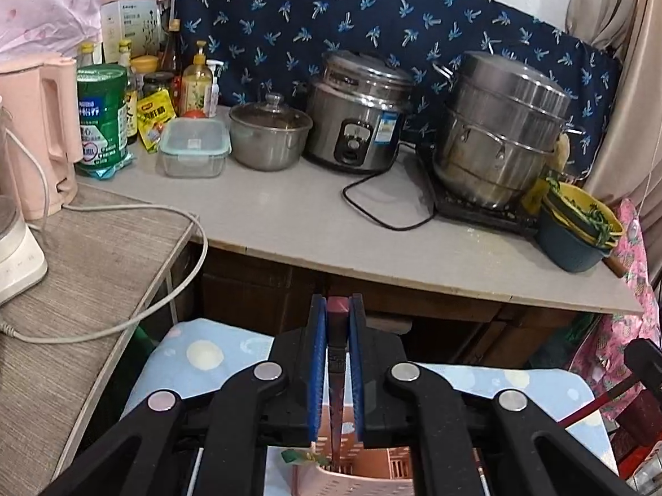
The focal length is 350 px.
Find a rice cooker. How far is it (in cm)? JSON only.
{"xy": [356, 122], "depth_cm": 73.1}
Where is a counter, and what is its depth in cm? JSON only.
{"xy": [291, 215], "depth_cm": 62.7}
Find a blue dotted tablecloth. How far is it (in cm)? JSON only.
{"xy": [201, 355], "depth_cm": 38.6}
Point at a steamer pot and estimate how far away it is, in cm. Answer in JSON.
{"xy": [500, 130], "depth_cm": 63.9}
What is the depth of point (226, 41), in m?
0.93
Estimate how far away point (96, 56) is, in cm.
64.1
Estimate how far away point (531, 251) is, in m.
0.72
